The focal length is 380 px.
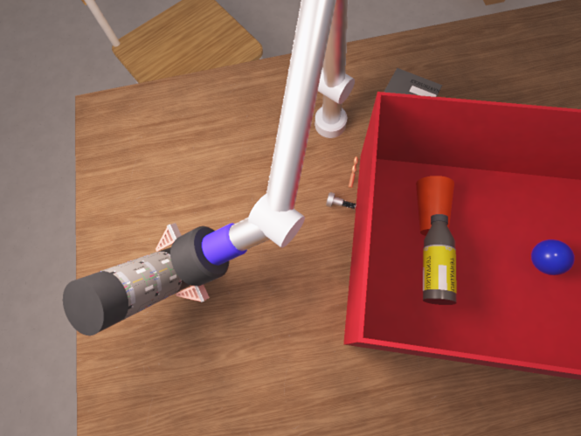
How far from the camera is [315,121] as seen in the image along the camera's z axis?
837 millimetres

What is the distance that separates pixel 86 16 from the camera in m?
2.093

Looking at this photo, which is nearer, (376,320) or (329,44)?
(329,44)

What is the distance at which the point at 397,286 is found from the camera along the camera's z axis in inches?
29.06

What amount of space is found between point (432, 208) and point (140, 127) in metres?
0.675

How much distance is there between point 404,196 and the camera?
0.799 m

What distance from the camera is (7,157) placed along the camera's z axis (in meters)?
1.811

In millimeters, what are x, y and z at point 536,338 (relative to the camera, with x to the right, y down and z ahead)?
(450, 220, 696)

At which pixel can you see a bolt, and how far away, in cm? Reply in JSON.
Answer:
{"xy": [338, 202], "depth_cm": 78.1}

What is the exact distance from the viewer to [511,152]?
73.4 centimetres

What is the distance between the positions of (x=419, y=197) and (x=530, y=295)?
27.6 cm

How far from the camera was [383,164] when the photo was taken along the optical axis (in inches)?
32.49

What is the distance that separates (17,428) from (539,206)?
6.045 feet

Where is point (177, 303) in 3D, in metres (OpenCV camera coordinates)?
(-0.222, 0.169, 0.749)

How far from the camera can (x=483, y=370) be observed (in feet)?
2.246

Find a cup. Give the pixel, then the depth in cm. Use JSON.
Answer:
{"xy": [433, 199], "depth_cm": 72.4}

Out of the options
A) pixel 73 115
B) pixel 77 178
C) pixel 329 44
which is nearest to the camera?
pixel 329 44

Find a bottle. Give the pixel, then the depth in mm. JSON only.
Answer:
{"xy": [439, 263], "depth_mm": 641}

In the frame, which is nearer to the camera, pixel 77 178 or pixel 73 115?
pixel 77 178

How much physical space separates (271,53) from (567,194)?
1.563m
